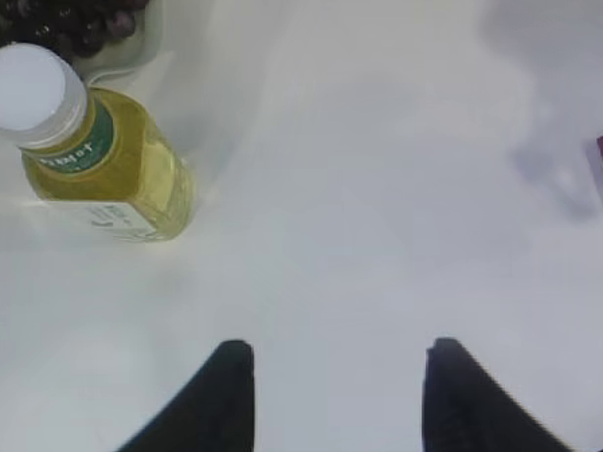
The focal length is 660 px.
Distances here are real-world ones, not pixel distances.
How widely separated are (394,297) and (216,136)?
6.78 inches

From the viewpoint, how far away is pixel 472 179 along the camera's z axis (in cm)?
47.1

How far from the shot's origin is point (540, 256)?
1.507 feet

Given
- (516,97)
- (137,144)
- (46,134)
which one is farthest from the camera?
(516,97)

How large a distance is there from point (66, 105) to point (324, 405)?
264 millimetres

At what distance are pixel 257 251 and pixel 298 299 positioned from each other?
4.5 cm

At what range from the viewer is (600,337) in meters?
0.45

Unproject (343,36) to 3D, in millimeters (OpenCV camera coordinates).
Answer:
(31, -143, 494)

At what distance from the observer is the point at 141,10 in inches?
18.61

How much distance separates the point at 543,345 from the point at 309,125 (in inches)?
8.85

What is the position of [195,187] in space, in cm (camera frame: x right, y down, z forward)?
(-7.6, -2.8, 47.5)

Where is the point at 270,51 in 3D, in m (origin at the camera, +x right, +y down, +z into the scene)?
(-0.023, -0.131, 0.494)

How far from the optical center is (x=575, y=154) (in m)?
0.47

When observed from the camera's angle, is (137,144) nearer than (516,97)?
Yes

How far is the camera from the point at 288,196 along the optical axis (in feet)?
1.55

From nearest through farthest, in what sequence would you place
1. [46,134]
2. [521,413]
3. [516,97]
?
[521,413] < [46,134] < [516,97]

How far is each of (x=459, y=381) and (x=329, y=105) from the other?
40.1 cm

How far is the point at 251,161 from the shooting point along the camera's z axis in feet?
1.57

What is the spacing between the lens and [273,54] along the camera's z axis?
493 millimetres

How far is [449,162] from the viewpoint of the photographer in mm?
474

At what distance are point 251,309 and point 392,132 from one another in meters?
0.16

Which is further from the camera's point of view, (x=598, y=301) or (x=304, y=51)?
(x=304, y=51)

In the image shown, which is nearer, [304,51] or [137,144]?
[137,144]
